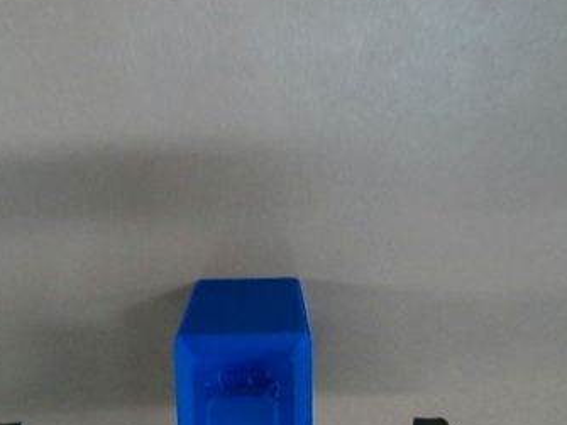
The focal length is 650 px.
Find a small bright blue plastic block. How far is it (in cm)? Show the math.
Pixel: (246, 336)
Opposite edges: (176, 372), (310, 369)
Size in pixels = sqrt((310 - 176)^2 + (372 - 369)^2) = 134 px
True size: about 4.4 cm
Distance from the camera = focal length * true size / size in pixels = 650 * 4.4 / 134 = 21.3 cm
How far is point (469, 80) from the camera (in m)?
0.27
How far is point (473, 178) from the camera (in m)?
0.28
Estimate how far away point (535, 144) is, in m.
0.27
